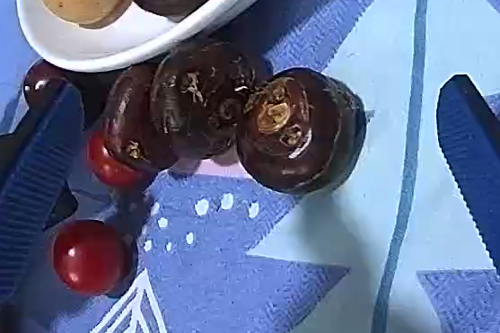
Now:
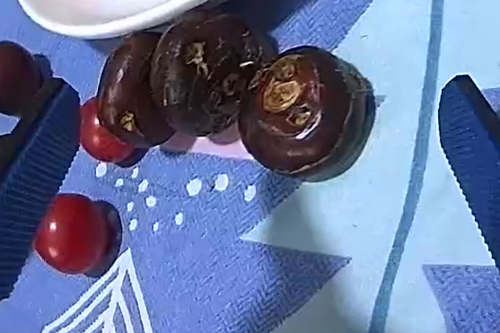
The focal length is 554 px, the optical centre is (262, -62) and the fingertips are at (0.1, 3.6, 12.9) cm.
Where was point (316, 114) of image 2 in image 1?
[306, 134]
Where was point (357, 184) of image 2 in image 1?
[353, 197]
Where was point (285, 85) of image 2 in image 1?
[277, 107]
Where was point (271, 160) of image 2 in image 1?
[268, 179]
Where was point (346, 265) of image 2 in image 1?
[346, 274]
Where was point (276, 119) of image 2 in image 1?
[270, 140]
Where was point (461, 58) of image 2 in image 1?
[448, 67]
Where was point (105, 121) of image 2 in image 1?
[112, 151]
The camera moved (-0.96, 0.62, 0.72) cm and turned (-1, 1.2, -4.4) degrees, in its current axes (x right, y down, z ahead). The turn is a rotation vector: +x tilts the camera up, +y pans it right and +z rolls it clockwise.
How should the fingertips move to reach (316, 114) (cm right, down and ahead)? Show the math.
Match in image 1: (306, 134)
Lens distortion: small
Without the rotation = (306, 134) rotated by (1, -1.2, 4.4) degrees = (279, 125)
Shift in x = 279 - 316 = -37 px
Pixels from centre = 279 - 262 = 17 px
Depth = (focal length · move right - pixels from centre · move ahead) / shift = (554 · (-0.96) - 17 · 0.72) / (-37) = (-531.84 - 12.24) / (-37) = -544.08 / (-37) = 14.7 cm
Right of the camera ≈ 1.5 cm
Down from the camera ≈ 4.9 cm
Offset = (right, down, depth) - fingertips = (1.5, 4.9, 14.7) - (0.1, 3.6, 12.9) = (1.4, 1.3, 1.8) cm
Is that point where the fingertips would close? maybe
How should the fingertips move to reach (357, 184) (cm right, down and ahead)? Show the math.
Match in image 1: (353, 197)
Lens distortion: noticeable, but triangulation still works here
Without the rotation = (353, 197) rotated by (1, -1.2, 4.4) degrees = (321, 190)
Shift in x = 321 - 357 = -36 px
Pixels from centre = 321 - 262 = 59 px
Depth = (focal length · move right - pixels from centre · move ahead) / shift = (554 · (-0.96) - 59 · 0.72) / (-36) = (-531.84 - 42.48) / (-36) = -574.32 / (-36) = 16.0 cm
Right of the camera ≈ 3.0 cm
Down from the camera ≈ 7.7 cm
Offset = (right, down, depth) - fingertips = (3.0, 7.7, 16.0) - (0.1, 3.6, 12.9) = (2.9, 4.1, 3.1) cm
Is that point where the fingertips would close? no
